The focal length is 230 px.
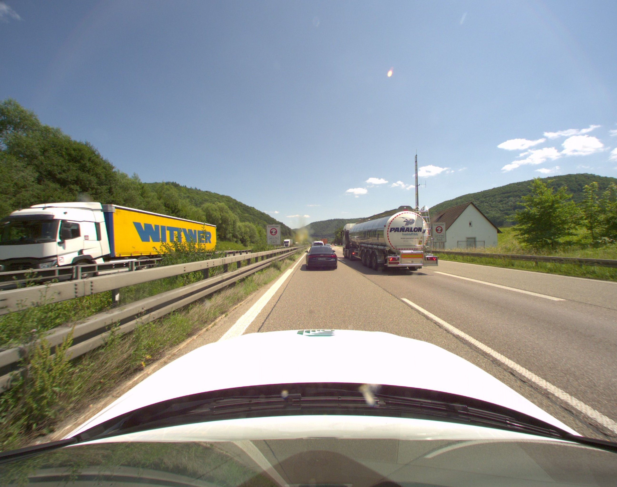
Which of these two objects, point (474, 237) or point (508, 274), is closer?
point (508, 274)

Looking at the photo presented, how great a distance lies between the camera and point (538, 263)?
1204cm

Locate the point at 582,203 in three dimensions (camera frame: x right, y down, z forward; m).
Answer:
(18.71, -2.61, 16.00)

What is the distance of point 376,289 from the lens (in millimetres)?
7455

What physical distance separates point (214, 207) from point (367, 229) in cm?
5620

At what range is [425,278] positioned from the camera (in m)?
9.81

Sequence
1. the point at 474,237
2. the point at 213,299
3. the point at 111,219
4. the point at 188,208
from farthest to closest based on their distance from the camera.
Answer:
the point at 188,208, the point at 474,237, the point at 111,219, the point at 213,299

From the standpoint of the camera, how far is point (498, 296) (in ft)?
20.8

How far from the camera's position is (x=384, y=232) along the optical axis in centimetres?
1140

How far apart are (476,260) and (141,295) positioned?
19219 mm

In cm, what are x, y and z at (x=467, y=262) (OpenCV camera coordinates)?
(1138, 144, 1694)

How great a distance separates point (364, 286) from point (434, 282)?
2728 millimetres

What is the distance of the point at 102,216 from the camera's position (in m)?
12.3

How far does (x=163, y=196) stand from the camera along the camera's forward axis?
4345 centimetres

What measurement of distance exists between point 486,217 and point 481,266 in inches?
855

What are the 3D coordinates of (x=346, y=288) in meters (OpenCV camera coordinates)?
(1.15, 1.56, 7.83)

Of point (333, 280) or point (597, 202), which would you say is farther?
point (597, 202)

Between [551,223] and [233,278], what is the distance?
73.5 feet

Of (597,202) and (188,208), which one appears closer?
(597,202)

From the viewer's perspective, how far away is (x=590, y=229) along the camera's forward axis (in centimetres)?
1548

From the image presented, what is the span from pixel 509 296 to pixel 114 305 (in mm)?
8881

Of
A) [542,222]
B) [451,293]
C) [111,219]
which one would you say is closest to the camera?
[451,293]

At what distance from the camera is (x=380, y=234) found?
11963mm
